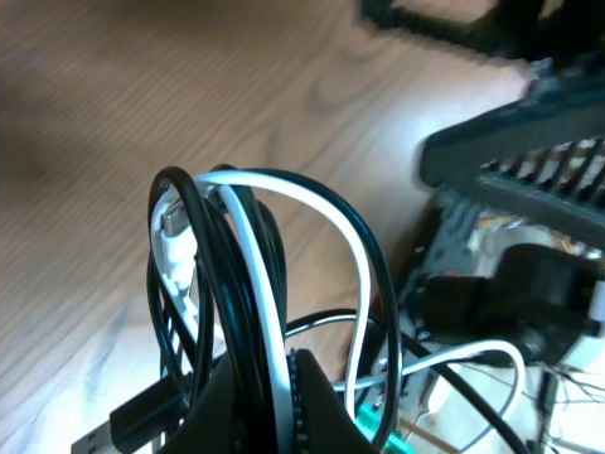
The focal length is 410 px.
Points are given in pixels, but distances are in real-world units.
Pixel column 17, row 160 and pixel column 358, row 68 are 34 cm apart.
Pixel column 67, row 107 is at a depth of 27 cm.
Of pixel column 114, row 391 and pixel column 333, row 154, the shallower in depth is pixel column 114, row 391.
Between pixel column 214, row 230 and pixel column 17, row 160, the more distant from the lens is pixel column 17, row 160.
Looking through the camera, pixel column 358, row 68 is about 45 cm away.
From the lens, pixel column 377, row 129 is about 45 cm away.
Between pixel column 377, row 129 and pixel column 114, row 391, the distance is 36 cm.
